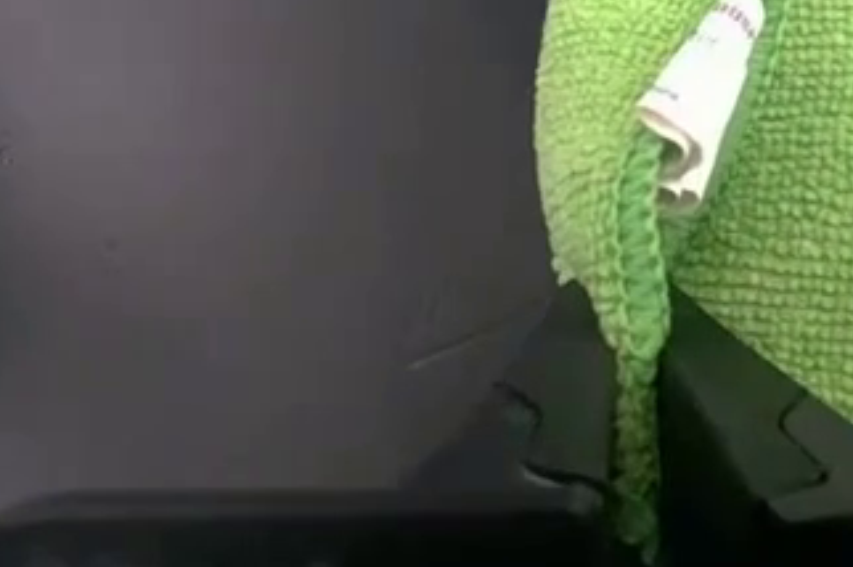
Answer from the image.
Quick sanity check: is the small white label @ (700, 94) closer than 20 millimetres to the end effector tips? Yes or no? no
